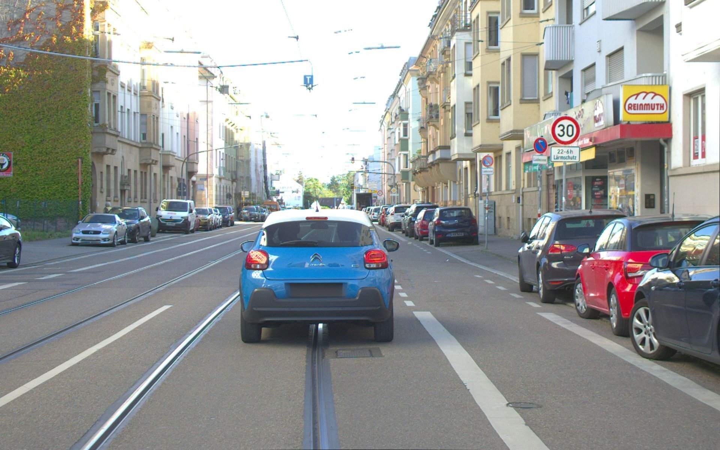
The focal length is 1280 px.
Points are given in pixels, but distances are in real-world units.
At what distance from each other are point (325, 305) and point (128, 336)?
2.83 meters

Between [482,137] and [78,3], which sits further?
[482,137]

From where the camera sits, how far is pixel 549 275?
2074 centimetres

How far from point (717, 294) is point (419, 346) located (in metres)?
3.82

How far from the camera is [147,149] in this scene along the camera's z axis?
79406 millimetres

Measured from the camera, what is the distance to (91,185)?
64.2m

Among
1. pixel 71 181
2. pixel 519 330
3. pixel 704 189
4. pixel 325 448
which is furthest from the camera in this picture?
pixel 71 181

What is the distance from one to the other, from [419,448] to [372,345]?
19.5ft

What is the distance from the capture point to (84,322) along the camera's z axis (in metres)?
16.8

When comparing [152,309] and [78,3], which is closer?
[152,309]

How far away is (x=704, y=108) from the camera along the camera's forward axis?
2764 cm

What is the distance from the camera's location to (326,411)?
32.6 ft

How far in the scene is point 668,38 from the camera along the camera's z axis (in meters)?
31.9

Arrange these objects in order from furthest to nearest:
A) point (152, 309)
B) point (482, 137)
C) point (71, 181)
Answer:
point (482, 137) → point (71, 181) → point (152, 309)

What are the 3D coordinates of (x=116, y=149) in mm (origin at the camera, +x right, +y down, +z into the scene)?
(-12344, -3630, 65670)

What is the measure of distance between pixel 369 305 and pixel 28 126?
53903 millimetres

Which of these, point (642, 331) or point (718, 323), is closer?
point (718, 323)

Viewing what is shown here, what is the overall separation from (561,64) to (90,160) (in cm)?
2748

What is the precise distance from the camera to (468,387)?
36.3ft

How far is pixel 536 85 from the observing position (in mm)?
47461

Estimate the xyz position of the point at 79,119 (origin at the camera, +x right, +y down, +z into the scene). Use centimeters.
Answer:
(-1392, -503, 6425)

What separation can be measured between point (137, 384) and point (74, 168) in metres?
54.9

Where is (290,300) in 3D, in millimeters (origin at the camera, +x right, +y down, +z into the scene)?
(-697, 818, 13295)
